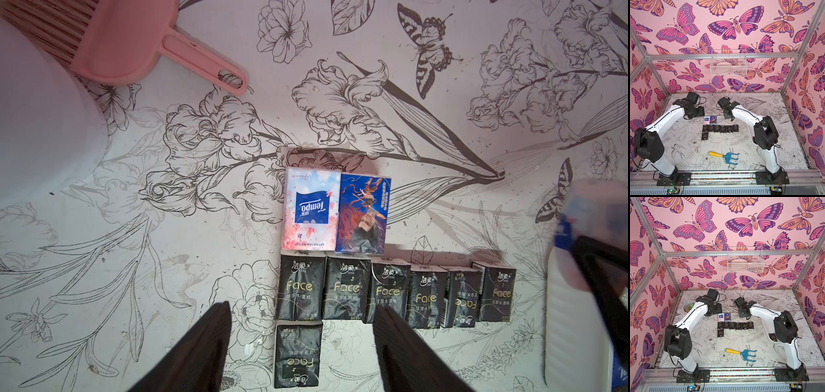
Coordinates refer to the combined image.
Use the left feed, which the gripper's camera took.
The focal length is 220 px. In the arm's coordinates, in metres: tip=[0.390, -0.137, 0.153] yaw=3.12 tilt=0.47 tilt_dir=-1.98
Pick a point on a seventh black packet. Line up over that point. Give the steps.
Seventh black packet: pixel (296, 353)
Where the gripper would land: (282, 245)
Gap right in the picture ≈ 0.016 m
Gap up in the picture ≈ -0.109 m
Picture right, in the arm's axes = (cos(yaw), sin(yaw)) = (cos(3.12), sin(3.12)) = (-1.000, 0.022)
Picture up, in the arm's axes = (-sin(yaw), cos(yaw)) = (-0.022, -1.000)
Move = gap right × picture right + gap up × picture up = 0.016 × (-1.000, 0.022) + (-0.109) × (-0.022, -1.000) = (-0.014, 0.109) m
Goal = tip + move = (0.390, -0.137) + (-0.014, 0.109) = (0.376, -0.028) m
Length of the move = √((-0.014)² + 0.109²) = 0.110 m
Lined up to begin with (within 0.02 m)? 0.110 ≥ 0.02, so no
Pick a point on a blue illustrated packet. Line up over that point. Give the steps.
Blue illustrated packet: pixel (363, 214)
Where the gripper would land: (282, 245)
Gap right in the picture ≈ 0.081 m
Gap up in the picture ≈ 0.025 m
Picture right, in the arm's axes = (cos(yaw), sin(yaw)) = (cos(3.12), sin(3.12)) = (-1.000, 0.022)
Picture up, in the arm's axes = (-sin(yaw), cos(yaw)) = (-0.022, -1.000)
Move = gap right × picture right + gap up × picture up = 0.081 × (-1.000, 0.022) + 0.025 × (-0.022, -1.000) = (-0.082, -0.023) m
Goal = tip + move = (0.390, -0.137) + (-0.082, -0.023) = (0.308, -0.160) m
Length of the move = √((-0.082)² + (-0.023)²) = 0.085 m
Lined up to begin with (within 0.02 m)? 0.085 ≥ 0.02, so no
